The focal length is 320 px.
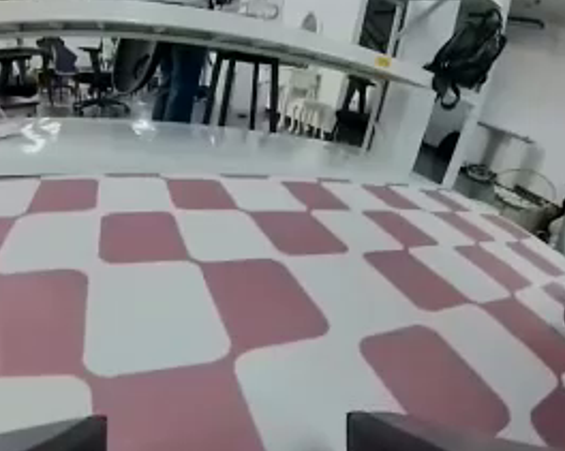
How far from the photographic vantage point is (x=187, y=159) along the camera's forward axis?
35.31 inches

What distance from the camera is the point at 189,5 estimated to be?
2.346 ft

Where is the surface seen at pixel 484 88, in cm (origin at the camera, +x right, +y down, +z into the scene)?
(86.5, -59.1, 126.6)

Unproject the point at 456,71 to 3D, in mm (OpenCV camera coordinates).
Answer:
(662, -585, 1135)

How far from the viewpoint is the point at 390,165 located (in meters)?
1.584

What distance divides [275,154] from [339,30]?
142.81 inches

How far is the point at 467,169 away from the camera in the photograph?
4.453 m

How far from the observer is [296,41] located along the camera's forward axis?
845 mm

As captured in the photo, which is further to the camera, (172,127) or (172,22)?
(172,127)

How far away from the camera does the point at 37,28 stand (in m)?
0.810

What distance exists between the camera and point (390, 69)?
1024mm

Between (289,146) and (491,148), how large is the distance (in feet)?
14.843

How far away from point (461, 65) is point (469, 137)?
1.130ft

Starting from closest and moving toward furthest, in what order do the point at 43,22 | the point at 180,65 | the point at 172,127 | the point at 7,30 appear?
1. the point at 43,22
2. the point at 7,30
3. the point at 172,127
4. the point at 180,65

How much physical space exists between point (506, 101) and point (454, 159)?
435.0cm

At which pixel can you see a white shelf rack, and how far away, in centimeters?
(178, 20), 69.0 centimeters

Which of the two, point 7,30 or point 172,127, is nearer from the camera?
point 7,30

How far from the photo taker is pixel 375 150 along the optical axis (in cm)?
189.4
